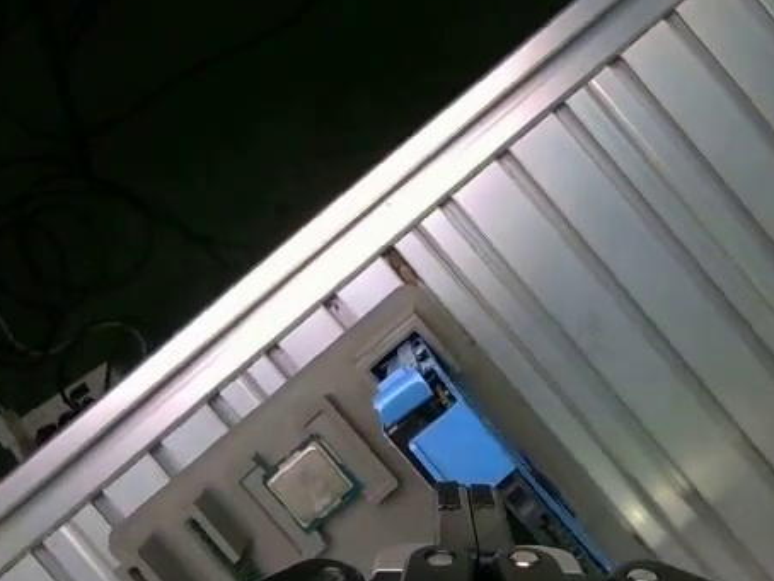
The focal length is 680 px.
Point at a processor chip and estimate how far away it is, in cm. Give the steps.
Position in the image: (309, 483)
Edges: (289, 458), (333, 512)
Span in the image = √((333 - 289)² + (512 - 458)²) = 70 px
Real span ≈ 3.5 cm
Distance from the camera = focal length × real span / span in the image = 680 × 3.5 / 70 = 34.0 cm
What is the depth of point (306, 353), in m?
0.351
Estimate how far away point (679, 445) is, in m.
0.360
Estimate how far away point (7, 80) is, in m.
1.158
